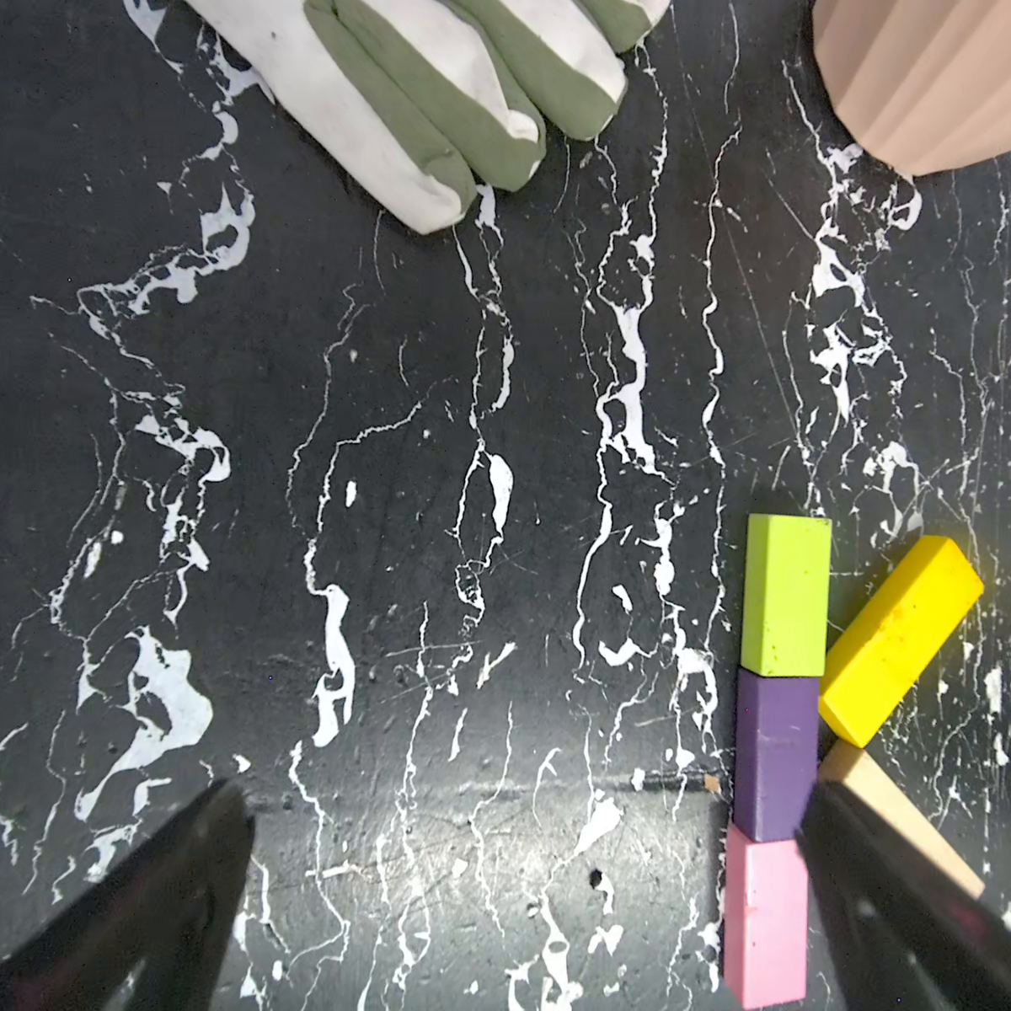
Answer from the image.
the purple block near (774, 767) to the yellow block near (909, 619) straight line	8.5 cm
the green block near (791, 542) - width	3.4 cm
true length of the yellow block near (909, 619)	9.4 cm
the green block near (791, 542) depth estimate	22.9 cm
